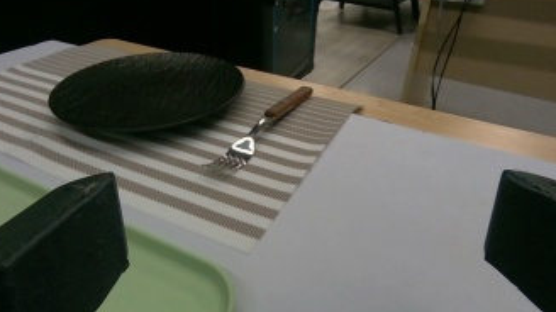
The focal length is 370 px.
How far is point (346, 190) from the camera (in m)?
0.307
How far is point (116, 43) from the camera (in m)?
0.649
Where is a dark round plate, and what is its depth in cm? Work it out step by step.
Location: (148, 92)
Opposite edges: (49, 103), (243, 81)
Size in the image = sqrt((243 - 49)**2 + (103 - 81)**2) = 195 px
Actual size ~ 20.3 cm
Depth = focal length * actual size / size in the image = 370 * 20.3 / 195 = 38.5 cm
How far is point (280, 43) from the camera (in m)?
1.728
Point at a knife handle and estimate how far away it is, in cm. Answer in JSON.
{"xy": [300, 94], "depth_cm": 42.5}
